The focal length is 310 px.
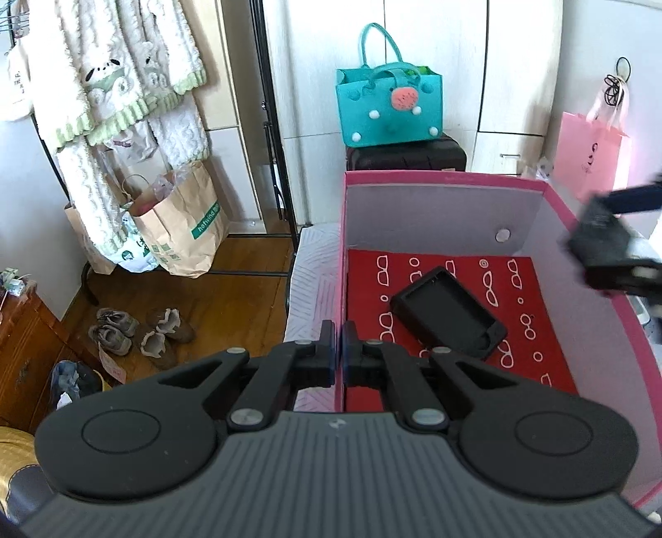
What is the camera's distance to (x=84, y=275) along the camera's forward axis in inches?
41.59

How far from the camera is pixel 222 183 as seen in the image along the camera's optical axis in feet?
4.00

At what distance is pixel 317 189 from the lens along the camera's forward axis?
114.7cm

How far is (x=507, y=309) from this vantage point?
0.25m

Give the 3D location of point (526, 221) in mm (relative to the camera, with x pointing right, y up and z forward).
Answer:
(201, 37, 282)

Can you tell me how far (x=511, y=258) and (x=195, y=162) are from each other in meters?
1.07

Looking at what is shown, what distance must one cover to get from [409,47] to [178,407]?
1.05m

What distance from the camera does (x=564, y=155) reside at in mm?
821

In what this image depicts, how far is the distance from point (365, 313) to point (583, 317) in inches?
7.58

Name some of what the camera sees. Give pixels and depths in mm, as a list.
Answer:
- black suitcase [406,157]: 836 mm
- striped cover [315,290]: 309 mm
- pink paper bag [588,162]: 716 mm
- pink box [435,179]: 264 mm
- black phone case [447,317]: 244 mm
- battery [600,236]: 132 mm

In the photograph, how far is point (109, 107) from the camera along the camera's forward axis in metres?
0.55

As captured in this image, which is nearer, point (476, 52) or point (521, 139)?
point (476, 52)

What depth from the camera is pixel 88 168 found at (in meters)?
0.58

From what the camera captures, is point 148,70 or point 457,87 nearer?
point 148,70

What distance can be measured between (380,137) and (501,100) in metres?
0.54

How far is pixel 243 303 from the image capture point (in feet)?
3.77

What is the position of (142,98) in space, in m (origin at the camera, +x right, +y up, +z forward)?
(-0.509, 0.417, 0.624)

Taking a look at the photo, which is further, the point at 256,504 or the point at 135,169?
the point at 135,169
